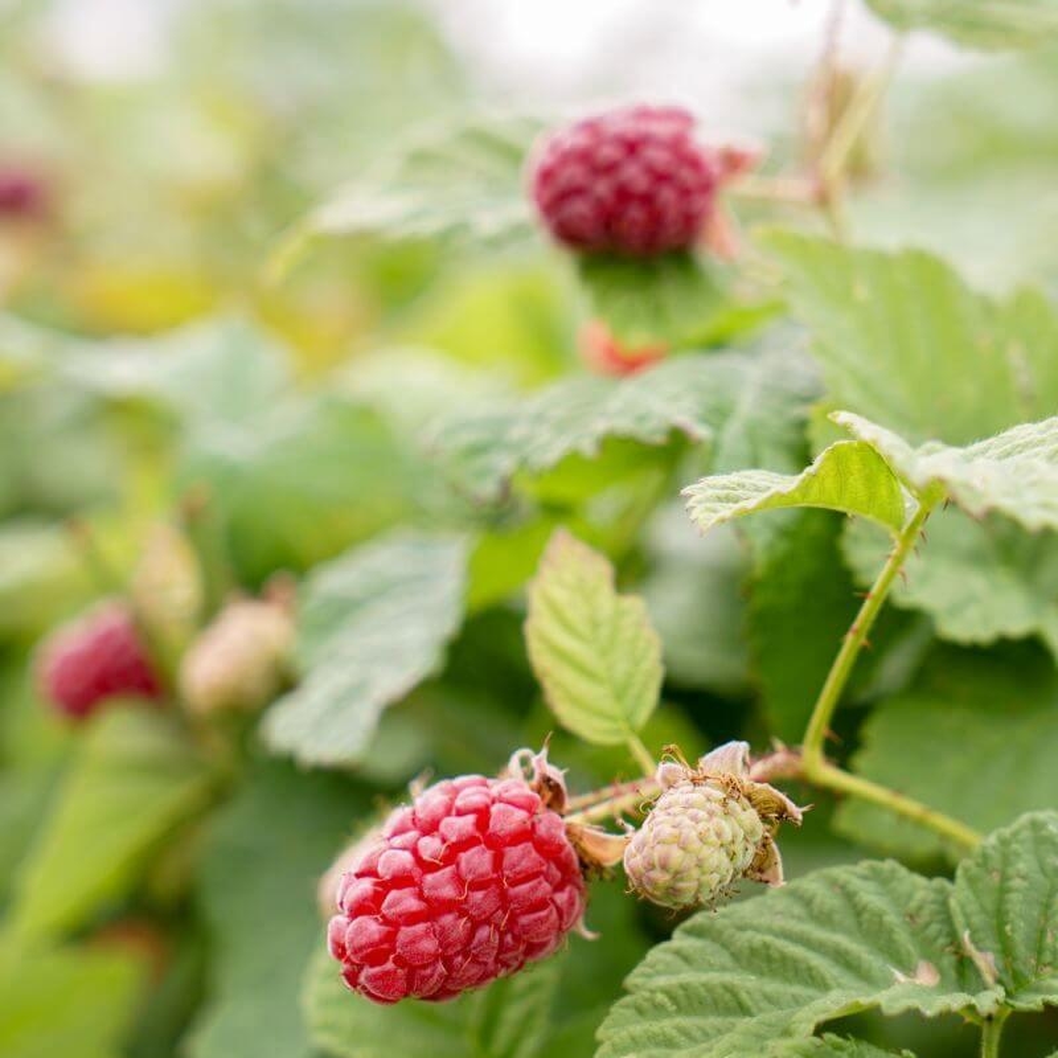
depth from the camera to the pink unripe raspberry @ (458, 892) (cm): 23
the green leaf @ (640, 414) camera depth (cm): 28
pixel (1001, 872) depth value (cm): 23
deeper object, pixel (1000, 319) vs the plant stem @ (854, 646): pixel (1000, 319)
